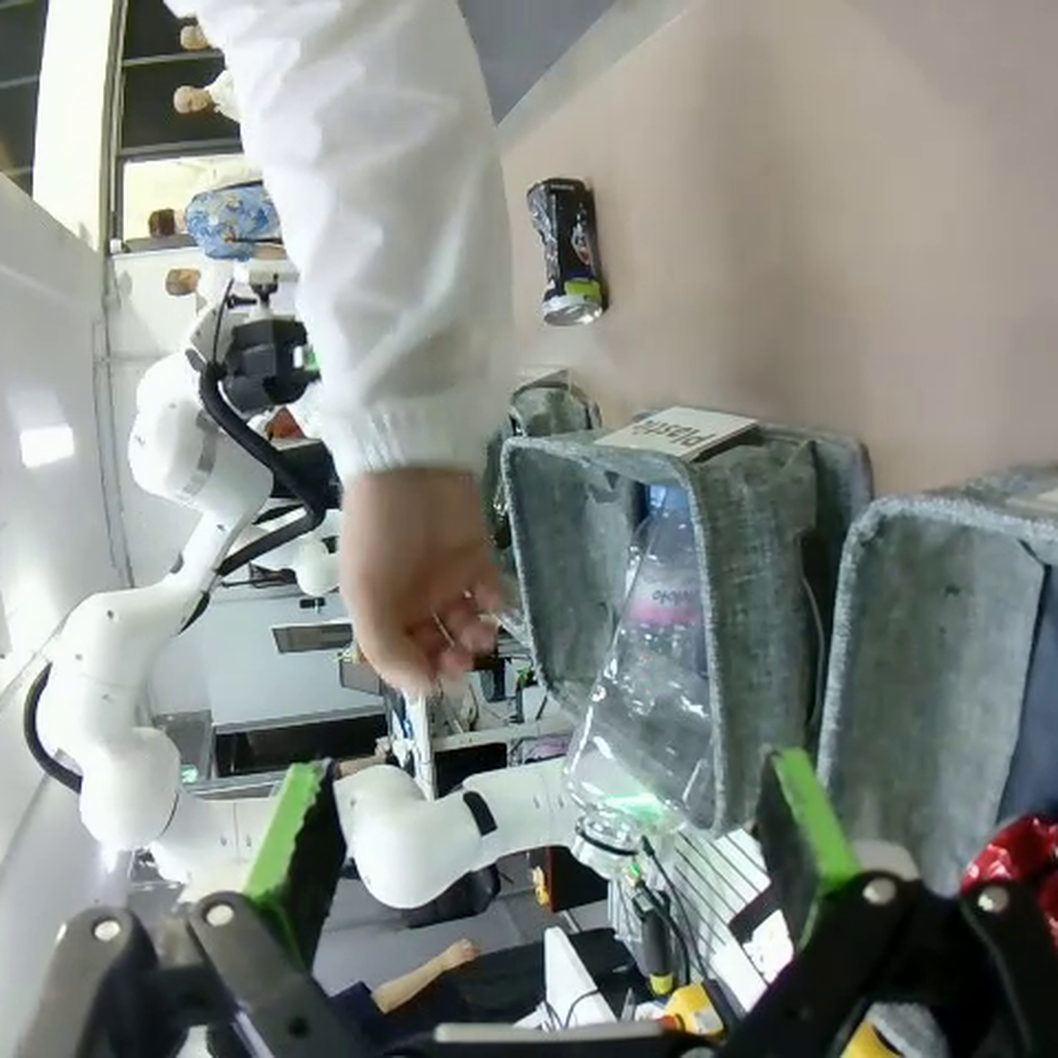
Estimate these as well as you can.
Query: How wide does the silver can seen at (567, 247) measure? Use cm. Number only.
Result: 4.8
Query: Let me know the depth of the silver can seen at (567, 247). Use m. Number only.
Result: 0.670
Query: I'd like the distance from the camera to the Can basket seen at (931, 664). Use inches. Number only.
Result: 12.6
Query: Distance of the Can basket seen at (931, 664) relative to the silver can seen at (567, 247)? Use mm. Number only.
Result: 492
